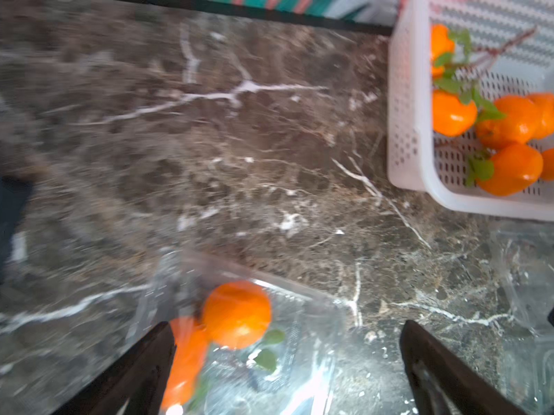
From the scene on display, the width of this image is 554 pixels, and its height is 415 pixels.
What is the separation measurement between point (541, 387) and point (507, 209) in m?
0.300

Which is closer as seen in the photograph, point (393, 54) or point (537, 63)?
point (393, 54)

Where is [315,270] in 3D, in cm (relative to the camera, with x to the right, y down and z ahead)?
(4.6, 6.9, 27.6)

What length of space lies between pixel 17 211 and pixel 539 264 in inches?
25.16

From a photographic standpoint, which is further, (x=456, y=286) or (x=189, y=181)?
(x=456, y=286)

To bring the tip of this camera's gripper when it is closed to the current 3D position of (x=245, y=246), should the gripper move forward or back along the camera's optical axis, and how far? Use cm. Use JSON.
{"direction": "forward", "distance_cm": 16.9}

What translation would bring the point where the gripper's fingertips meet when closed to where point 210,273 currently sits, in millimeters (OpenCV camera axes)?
(-76, 18, 160)

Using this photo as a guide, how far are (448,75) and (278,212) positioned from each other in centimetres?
25.5

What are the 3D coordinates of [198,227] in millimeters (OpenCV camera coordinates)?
(-85, 20, 259)

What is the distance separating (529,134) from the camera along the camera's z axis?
0.883 feet

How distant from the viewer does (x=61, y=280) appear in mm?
235

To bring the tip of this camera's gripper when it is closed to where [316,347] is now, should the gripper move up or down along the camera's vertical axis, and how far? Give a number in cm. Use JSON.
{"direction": "down", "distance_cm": 10.1}

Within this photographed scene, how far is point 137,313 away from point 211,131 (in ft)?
0.643

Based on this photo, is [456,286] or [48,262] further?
[456,286]

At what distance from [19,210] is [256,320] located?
243mm

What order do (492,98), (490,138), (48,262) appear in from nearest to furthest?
1. (48,262)
2. (490,138)
3. (492,98)

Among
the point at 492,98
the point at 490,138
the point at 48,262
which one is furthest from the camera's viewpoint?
the point at 492,98

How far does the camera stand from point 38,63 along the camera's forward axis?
24.7 cm

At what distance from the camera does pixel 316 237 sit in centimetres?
27.9

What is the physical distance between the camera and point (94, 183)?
246 millimetres

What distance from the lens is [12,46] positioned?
24.4cm

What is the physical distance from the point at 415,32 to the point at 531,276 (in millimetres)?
363

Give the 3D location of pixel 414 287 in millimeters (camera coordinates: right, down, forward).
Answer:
(177, 96, 294)

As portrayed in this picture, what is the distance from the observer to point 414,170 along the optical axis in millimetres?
222

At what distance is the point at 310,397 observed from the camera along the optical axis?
263mm

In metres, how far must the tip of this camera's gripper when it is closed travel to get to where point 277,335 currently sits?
0.187

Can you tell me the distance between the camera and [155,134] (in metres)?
0.259
